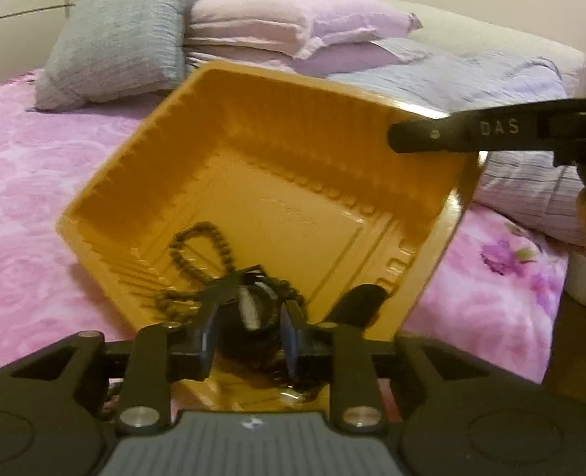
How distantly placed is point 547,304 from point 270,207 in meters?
0.259

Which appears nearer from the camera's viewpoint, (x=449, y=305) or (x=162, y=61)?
(x=449, y=305)

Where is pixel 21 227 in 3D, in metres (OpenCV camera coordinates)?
(-0.285, -0.007, 0.325)

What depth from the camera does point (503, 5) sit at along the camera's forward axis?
1101mm

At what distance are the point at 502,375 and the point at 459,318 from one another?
0.218 meters

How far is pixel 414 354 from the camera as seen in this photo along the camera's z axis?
0.276ft

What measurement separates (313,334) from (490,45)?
141.9 centimetres

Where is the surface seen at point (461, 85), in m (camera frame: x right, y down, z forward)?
(0.287, -0.247, 0.549)

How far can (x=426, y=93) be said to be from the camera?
1.646 ft

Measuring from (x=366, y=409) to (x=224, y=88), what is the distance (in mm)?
312

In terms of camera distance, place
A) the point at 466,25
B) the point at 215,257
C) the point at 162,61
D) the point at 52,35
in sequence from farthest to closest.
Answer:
the point at 52,35 → the point at 466,25 → the point at 162,61 → the point at 215,257

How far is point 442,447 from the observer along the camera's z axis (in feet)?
0.172

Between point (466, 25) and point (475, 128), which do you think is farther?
point (466, 25)

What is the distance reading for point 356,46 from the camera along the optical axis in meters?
0.656

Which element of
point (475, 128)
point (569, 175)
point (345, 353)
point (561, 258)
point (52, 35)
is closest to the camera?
point (345, 353)

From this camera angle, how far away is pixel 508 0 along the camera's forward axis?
1.077m

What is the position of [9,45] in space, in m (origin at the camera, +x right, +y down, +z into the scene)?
(-1.491, -1.023, 1.398)

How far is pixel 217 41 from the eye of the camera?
24.89 inches

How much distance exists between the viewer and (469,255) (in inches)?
13.40

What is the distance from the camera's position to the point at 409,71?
21.92 inches

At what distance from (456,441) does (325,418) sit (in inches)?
0.95

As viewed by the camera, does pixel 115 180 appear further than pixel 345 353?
Yes

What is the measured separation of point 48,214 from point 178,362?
1.178 feet
